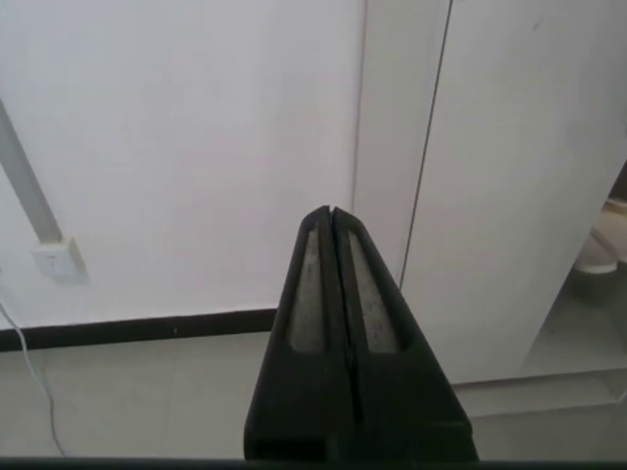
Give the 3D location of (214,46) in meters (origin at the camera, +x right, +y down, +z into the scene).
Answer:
(-0.146, -0.278, 0.622)

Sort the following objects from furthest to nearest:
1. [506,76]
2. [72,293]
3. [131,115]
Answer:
[72,293] > [131,115] > [506,76]

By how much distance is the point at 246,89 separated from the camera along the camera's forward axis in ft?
2.17

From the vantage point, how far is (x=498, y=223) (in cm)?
52.4

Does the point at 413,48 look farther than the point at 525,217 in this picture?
No

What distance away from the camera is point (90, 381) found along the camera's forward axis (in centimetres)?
87.2

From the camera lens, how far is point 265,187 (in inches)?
29.99

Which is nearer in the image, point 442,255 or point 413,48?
point 413,48

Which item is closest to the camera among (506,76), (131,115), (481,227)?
(506,76)

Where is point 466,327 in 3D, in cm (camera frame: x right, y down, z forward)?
(23.0, 13.9, 64.8)

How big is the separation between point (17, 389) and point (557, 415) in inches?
43.87

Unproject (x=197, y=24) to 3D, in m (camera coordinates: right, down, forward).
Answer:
(-0.166, -0.301, 0.602)

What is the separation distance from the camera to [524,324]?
67.2cm

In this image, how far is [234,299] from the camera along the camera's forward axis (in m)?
0.91

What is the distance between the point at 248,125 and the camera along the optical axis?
69.5 centimetres

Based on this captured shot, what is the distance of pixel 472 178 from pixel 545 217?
13.0 centimetres

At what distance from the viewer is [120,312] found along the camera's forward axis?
89.1cm

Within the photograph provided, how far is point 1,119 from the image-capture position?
2.063ft

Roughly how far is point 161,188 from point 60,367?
485 millimetres

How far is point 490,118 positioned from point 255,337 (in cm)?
69.7

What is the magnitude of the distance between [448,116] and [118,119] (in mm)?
504

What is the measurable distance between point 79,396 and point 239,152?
60.8cm

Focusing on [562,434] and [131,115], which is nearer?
[131,115]
